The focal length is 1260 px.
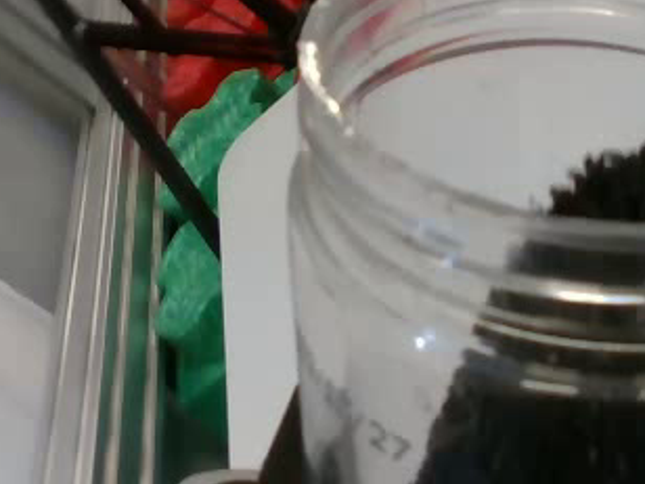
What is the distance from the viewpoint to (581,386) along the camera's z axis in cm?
12.3

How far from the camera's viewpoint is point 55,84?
1.15 metres

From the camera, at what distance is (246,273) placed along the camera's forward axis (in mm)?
739

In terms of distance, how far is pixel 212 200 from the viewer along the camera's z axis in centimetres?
98.5

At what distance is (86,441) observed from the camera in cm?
79.5

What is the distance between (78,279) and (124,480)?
210 millimetres

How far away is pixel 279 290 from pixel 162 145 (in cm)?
18.4

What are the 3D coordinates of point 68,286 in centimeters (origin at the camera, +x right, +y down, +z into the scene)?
(-19.3, 3.4, 95.6)

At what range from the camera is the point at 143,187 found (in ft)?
3.42

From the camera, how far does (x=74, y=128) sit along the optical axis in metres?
1.16

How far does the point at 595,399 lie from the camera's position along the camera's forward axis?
0.403 feet

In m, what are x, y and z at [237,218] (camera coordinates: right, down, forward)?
(-0.053, -0.014, 0.787)

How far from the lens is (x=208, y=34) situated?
2.942 ft

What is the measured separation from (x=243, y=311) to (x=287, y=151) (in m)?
0.12

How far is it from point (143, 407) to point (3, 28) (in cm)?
42.9

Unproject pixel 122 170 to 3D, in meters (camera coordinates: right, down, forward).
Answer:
(-0.166, -0.059, 1.042)
